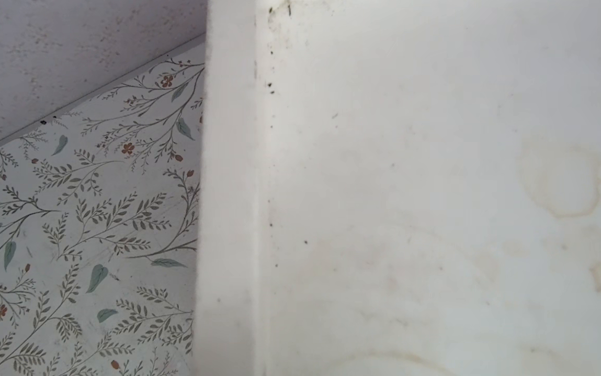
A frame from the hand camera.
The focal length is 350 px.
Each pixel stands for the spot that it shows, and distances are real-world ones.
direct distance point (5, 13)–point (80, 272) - 26 centimeters
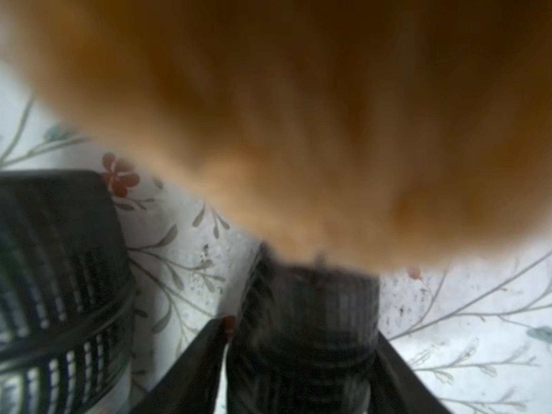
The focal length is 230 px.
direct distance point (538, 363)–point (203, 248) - 16 centimeters
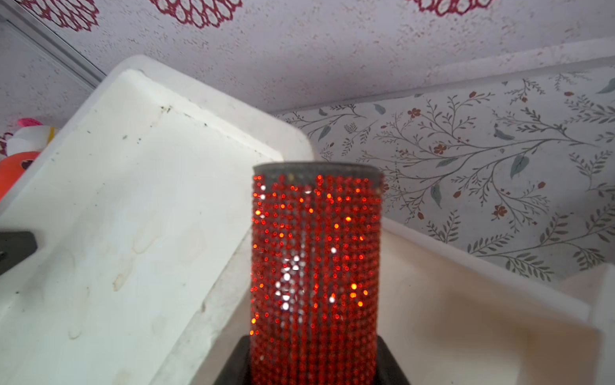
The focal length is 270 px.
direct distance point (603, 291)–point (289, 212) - 10 centimeters
